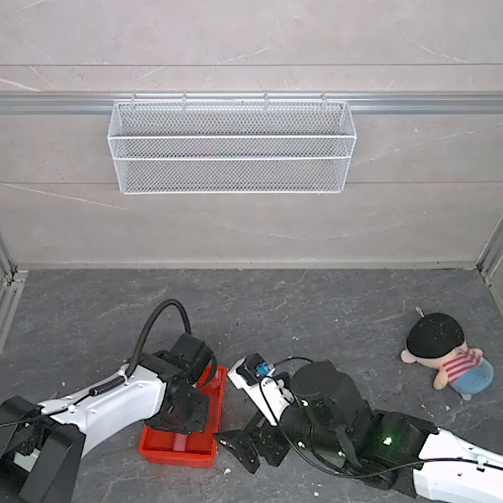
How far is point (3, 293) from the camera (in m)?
1.252
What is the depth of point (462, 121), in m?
0.990
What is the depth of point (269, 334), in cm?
110.5
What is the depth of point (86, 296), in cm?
117.7
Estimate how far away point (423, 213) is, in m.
1.160
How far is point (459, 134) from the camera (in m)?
1.004
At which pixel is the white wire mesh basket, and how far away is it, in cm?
(316, 155), 90.0 cm
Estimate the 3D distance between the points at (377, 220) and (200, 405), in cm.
62.5
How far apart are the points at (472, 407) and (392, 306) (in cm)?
28.2
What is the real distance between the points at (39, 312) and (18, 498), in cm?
73.2
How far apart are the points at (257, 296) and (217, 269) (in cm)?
12.7
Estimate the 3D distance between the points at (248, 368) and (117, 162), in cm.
48.3
